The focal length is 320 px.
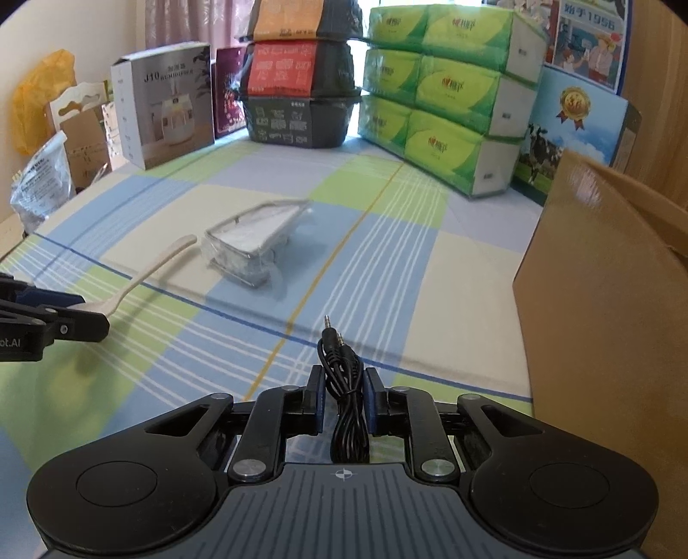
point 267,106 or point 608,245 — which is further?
point 267,106

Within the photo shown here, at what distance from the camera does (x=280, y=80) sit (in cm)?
37.7

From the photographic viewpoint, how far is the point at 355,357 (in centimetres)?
14.5

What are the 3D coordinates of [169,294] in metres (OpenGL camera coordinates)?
(-0.132, 0.002, -0.222)

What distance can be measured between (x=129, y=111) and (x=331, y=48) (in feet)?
1.003

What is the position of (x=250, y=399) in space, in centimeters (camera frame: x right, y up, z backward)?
(-5.1, -5.7, -16.9)

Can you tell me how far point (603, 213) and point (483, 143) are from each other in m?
0.238

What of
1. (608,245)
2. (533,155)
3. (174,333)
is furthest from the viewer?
(533,155)

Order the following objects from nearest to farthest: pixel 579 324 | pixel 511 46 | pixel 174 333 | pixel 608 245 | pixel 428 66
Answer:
pixel 608 245
pixel 579 324
pixel 174 333
pixel 511 46
pixel 428 66

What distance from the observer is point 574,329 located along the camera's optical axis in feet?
0.453

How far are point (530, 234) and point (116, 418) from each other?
417 mm

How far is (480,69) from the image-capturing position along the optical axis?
0.886 feet

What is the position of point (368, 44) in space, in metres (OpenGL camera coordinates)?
(0.040, 0.382, -0.377)

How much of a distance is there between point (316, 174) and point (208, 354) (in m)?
0.279

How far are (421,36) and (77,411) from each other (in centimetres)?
52.2

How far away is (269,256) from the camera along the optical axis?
22.7 cm

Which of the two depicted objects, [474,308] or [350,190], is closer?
[474,308]

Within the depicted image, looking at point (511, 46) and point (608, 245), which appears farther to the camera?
point (511, 46)

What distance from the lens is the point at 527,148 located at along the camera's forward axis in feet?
1.201

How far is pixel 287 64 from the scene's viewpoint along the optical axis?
36.4cm

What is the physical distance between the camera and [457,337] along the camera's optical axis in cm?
21.0

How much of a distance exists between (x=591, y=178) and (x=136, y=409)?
291mm

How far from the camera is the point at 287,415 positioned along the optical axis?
0.283 feet
